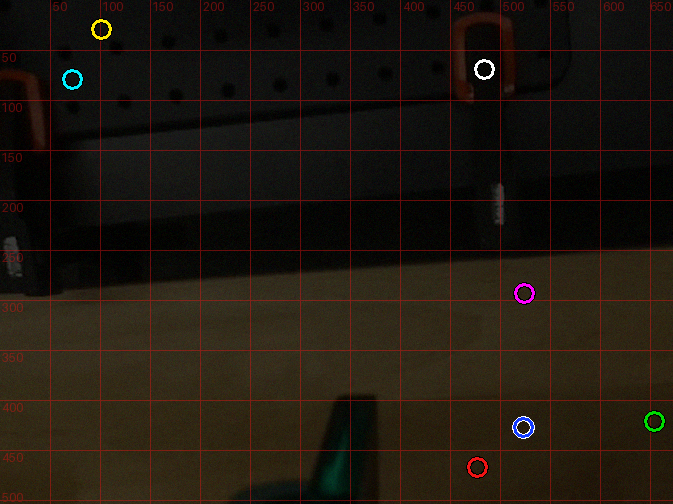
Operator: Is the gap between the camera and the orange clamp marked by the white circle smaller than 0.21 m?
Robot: No
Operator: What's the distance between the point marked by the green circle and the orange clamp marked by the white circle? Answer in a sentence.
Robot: They're about 0.203 m apart.
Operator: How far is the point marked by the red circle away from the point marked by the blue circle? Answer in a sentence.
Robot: My estimate is 0.033 m.
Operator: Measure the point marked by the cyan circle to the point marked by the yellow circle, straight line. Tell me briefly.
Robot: Around 0.028 m.
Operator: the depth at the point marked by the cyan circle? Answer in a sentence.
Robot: The depth is 0.472 m.
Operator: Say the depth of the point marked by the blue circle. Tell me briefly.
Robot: Depth: 0.464 m.
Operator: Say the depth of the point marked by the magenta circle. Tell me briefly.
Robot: Estimated at 0.460 m.
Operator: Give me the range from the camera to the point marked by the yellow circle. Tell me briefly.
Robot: Estimated at 0.469 m.
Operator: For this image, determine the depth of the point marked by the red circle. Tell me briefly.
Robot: Depth: 0.469 m.
